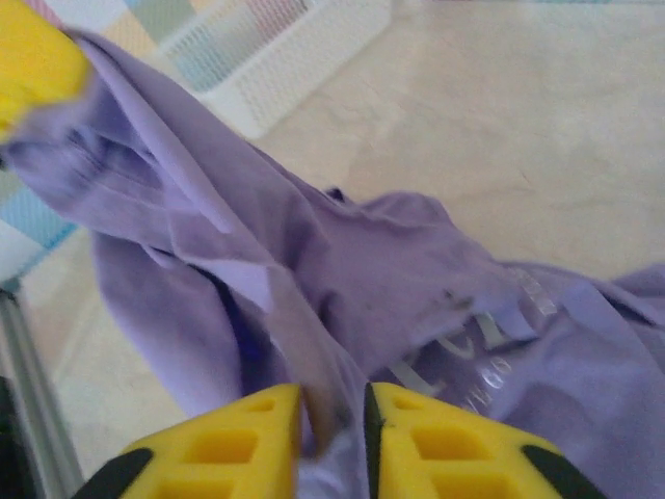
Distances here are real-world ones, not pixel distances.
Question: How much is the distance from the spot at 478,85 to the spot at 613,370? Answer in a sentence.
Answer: In the real scene, the spot at 478,85 and the spot at 613,370 are separated by 13.5 inches, point to point.

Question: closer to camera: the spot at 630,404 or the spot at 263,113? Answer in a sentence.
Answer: Of the spot at 630,404 and the spot at 263,113, the one in front from the camera's view is the spot at 630,404.

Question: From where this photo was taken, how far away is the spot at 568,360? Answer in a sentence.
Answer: The z-distance from the camera to the spot at 568,360 is 8.7 inches.

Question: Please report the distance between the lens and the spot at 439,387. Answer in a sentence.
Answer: Along the camera's viewing axis, the spot at 439,387 is 8.9 inches out.

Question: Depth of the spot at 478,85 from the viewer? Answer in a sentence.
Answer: The spot at 478,85 appears at a camera distance of 17.6 inches.

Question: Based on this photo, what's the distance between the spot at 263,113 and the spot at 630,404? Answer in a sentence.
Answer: The direct distance between the spot at 263,113 and the spot at 630,404 works out to 18.6 inches.

